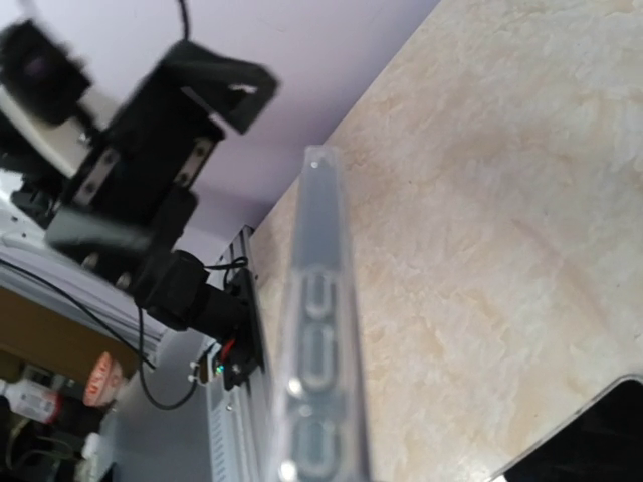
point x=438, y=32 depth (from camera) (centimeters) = 64
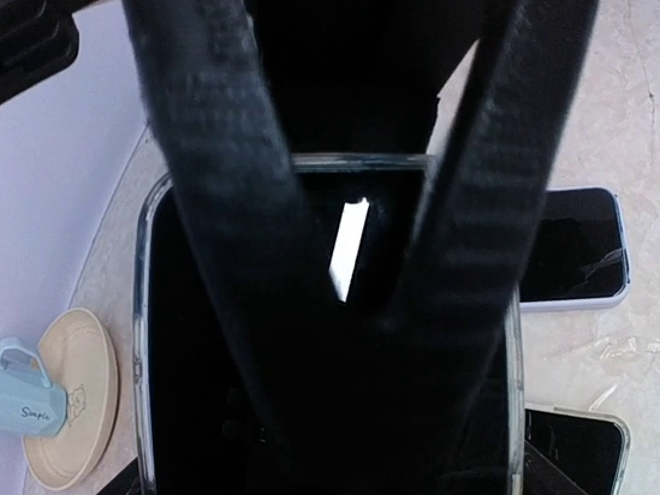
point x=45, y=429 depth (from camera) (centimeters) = 35
